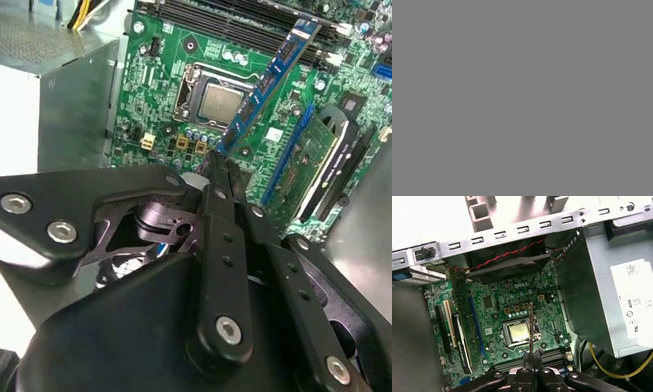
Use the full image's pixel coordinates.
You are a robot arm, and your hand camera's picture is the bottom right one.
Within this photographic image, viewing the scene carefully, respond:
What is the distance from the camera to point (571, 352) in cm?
31.6

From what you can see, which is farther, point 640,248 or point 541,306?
point 541,306

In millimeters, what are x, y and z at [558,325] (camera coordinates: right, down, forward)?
(70, 55, 309)

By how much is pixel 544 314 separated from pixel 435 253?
8.44 inches

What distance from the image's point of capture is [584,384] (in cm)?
9.8

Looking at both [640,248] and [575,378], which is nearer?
[575,378]

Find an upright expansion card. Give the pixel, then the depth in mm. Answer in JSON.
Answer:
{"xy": [459, 315], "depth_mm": 233}

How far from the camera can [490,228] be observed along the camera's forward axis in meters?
0.308

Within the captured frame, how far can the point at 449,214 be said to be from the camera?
1.054 ft

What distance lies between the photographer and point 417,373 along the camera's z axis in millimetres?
241

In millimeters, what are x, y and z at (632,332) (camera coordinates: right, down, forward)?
(116, 38, 167)

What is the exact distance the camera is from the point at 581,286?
213 mm

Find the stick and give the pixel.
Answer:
(531, 326)

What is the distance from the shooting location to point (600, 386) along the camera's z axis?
9.4cm

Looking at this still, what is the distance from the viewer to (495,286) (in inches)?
12.10

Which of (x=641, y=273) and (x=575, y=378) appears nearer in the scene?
(x=575, y=378)

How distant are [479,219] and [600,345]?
0.273m

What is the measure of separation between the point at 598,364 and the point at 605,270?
17.8 centimetres

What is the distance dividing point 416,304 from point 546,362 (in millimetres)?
256
